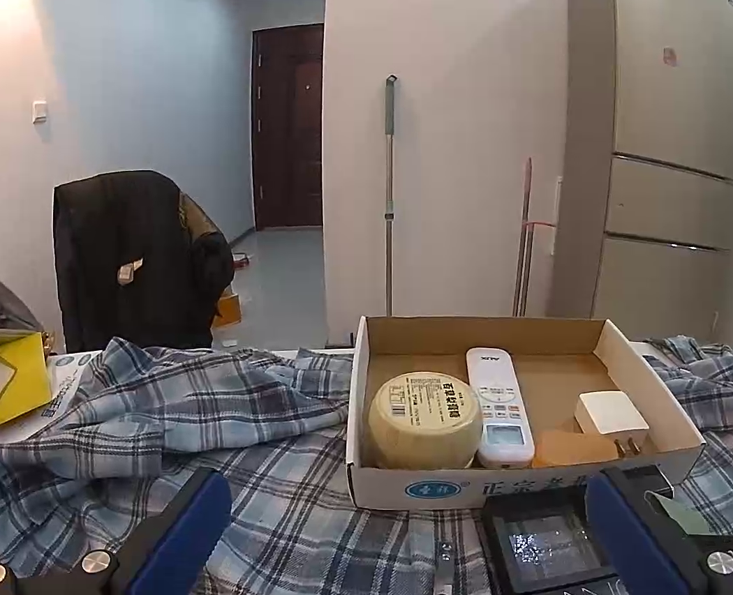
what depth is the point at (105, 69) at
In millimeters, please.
1755
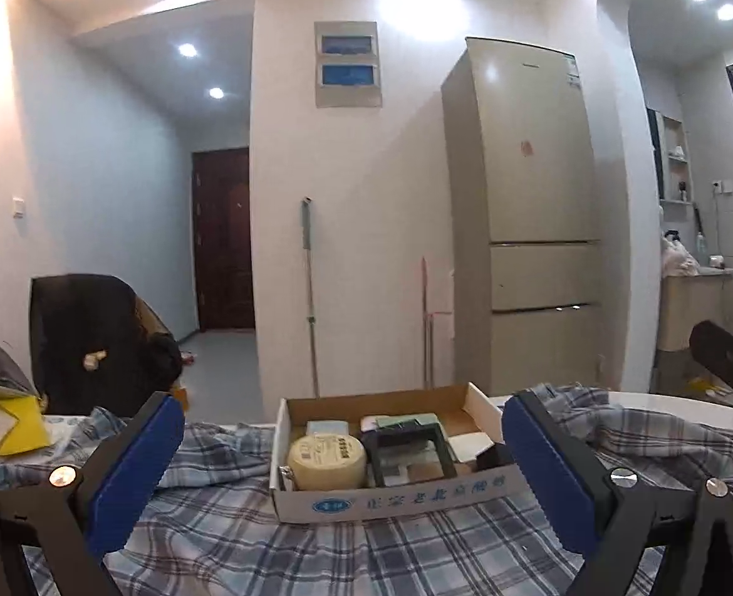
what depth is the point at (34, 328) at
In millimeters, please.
1062
